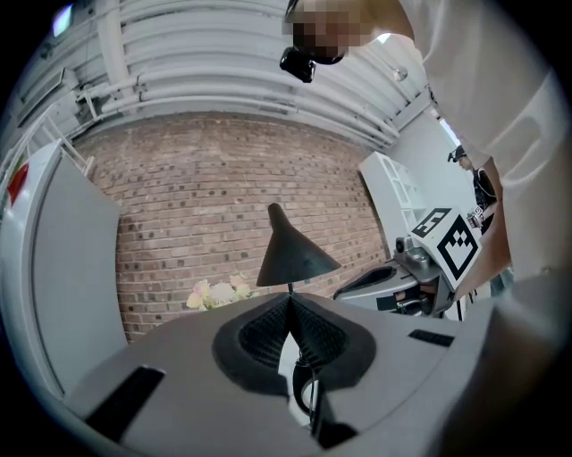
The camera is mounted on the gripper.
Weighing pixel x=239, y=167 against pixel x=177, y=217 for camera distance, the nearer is pixel x=177, y=217.
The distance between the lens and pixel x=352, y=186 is 1339 millimetres.
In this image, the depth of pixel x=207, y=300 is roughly 283 millimetres.
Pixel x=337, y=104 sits 1297 millimetres from the camera.
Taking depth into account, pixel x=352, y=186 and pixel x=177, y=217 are 1558 millimetres apart.
